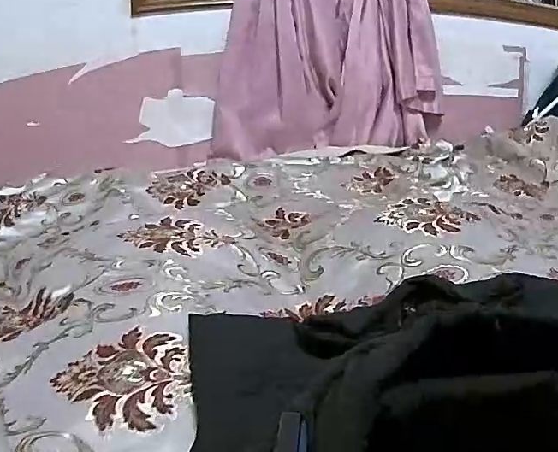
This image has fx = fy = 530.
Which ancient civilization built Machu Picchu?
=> The Inca
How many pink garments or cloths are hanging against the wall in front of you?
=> One
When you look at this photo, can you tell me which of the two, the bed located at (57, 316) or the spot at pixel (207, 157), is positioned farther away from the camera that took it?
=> The spot at pixel (207, 157).
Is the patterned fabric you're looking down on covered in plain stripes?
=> No, it has a floral pattern with ornate flowers and curling scrolls.
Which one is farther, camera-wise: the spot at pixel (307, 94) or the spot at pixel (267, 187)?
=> The spot at pixel (307, 94).
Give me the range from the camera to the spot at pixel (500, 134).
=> About 1.46 m.
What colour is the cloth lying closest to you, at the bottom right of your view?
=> Black
